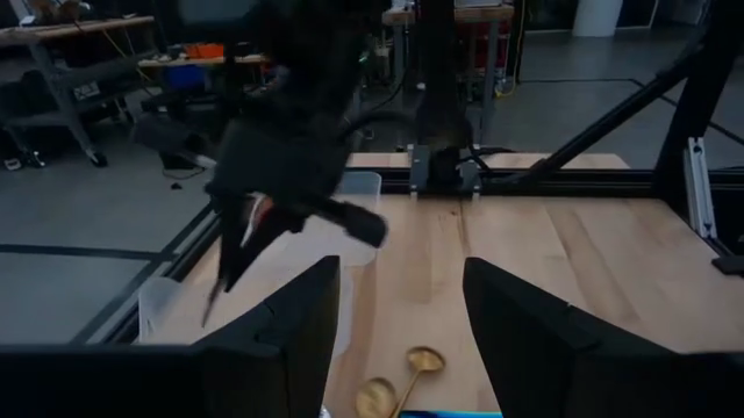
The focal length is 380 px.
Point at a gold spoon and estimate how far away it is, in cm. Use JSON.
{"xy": [376, 396], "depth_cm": 34.3}
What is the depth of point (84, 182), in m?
2.84
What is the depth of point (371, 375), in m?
0.38
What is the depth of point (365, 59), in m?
0.27
